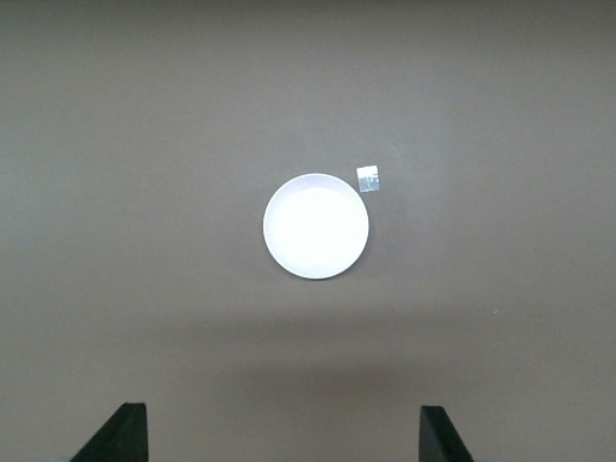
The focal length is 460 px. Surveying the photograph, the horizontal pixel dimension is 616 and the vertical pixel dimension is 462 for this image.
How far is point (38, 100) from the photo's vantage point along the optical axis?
584mm

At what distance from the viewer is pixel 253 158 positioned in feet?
1.866

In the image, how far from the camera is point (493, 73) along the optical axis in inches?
21.53

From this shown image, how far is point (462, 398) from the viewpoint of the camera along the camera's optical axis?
0.558 m

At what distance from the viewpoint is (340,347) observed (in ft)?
1.860

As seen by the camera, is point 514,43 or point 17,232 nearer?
point 514,43

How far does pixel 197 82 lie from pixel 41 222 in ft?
0.872

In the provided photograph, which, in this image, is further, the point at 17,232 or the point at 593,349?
the point at 17,232

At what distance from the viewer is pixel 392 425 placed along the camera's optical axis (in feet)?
1.851

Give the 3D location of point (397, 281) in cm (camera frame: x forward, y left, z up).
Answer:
(56.1, -10.9, -6.2)

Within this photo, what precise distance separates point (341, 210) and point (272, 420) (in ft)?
0.910

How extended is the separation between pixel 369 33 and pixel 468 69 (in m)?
0.126

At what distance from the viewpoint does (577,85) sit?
54.1 centimetres

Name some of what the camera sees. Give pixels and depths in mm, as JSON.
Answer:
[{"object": "small square tag", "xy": [367, 179], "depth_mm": 561}]

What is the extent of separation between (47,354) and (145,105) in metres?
0.343

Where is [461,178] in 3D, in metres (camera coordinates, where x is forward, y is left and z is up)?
(0.553, -0.185, 0.064)

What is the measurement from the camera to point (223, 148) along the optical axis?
1.872 feet
